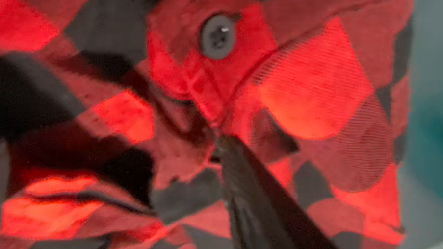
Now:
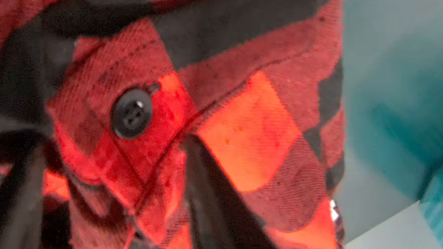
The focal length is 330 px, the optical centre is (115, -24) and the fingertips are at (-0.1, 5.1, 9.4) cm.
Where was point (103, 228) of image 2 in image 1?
[186, 141]
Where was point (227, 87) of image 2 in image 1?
[306, 26]
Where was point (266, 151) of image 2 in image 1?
[337, 100]
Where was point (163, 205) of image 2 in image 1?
[239, 129]
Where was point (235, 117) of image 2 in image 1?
[310, 60]
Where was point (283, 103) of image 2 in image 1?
[356, 56]
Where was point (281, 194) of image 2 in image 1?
[350, 148]
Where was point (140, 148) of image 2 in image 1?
[223, 70]
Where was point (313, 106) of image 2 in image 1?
[387, 61]
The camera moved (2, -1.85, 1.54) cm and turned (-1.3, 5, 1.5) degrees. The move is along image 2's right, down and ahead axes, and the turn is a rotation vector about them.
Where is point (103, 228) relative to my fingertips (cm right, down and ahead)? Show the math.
In image 1: (186, 141)
Lens distortion: small
Corrected for the turn = (186, 141) rotated by (1.3, -5, -1.5) degrees = (160, 128)
Shift in y = 128 - 228 = -100 px
Pixels from centre = 128 - (-24) = 152 px
Depth = (focal length · move down - pixels from centre · move ahead) / shift = (330 · (-1.85) - 152 · 1.54) / (-100) = (-610.5 - 234.08) / (-100) = -844.58 / (-100) = 8.4 cm
Right of the camera ≈ -0.3 cm
Down from the camera ≈ 6.1 cm
Offset = (right, down, depth) - fingertips = (-0.3, 6.1, 8.4) - (-0.1, 5.1, 9.4) = (-0.2, 1.0, -1.0) cm
Is that point where the fingertips would close? yes
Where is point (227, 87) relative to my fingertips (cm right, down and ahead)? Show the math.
In image 1: (306, 26)
Lens distortion: small
Corrected for the turn = (306, 26) rotated by (1.3, -5, -1.5) degrees = (270, 12)
Shift in y = 12 - 87 = -75 px
Pixels from centre = 12 - (-24) = 36 px
Depth = (focal length · move down - pixels from centre · move ahead) / shift = (330 · (-1.85) - 36 · 1.54) / (-75) = (-610.5 - 55.44) / (-75) = -665.94 / (-75) = 8.9 cm
Right of the camera ≈ 3.0 cm
Down from the camera ≈ 2.8 cm
Offset = (right, down, depth) - fingertips = (3.0, 2.8, 8.9) - (-0.1, 5.1, 9.4) = (3.1, -2.3, -0.5) cm
Is that point where the fingertips would close? no
